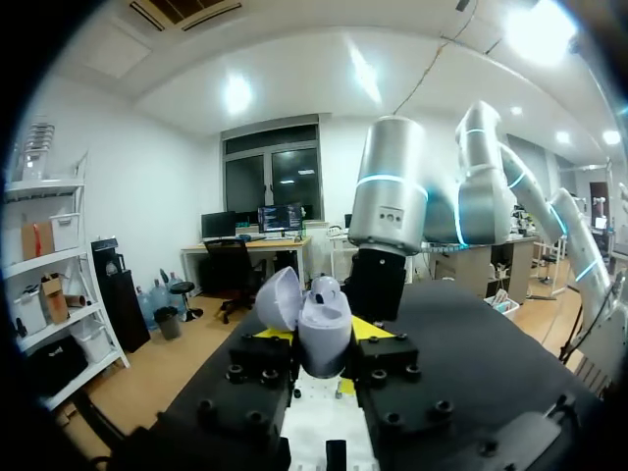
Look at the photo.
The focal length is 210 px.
<question>What depth would a depth sensor at the camera report for the spot at pixel (325,220)?</question>
<answer>2.86 meters</answer>
<question>What depth would a depth sensor at the camera report for the spot at pixel (219,142)?</question>
<answer>2.89 meters</answer>
<question>Order the spot at pixel (195,138) and the spot at pixel (184,363) by distance to the camera: which is closest?</question>
<answer>the spot at pixel (184,363)</answer>
<question>Is the separation between the spot at pixel (443,195) and the camera under 0.1 meters?</question>
<answer>no</answer>
<question>What depth would a depth sensor at the camera report for the spot at pixel (252,112)?</question>
<answer>2.31 meters</answer>
<question>Not the pixel distance, the real one: how far is the spot at pixel (184,363) from the spot at pixel (195,138)?</question>
<answer>2.96 meters</answer>
<question>The spot at pixel (417,138) is how far from the camera?</question>
<answer>0.23 meters</answer>
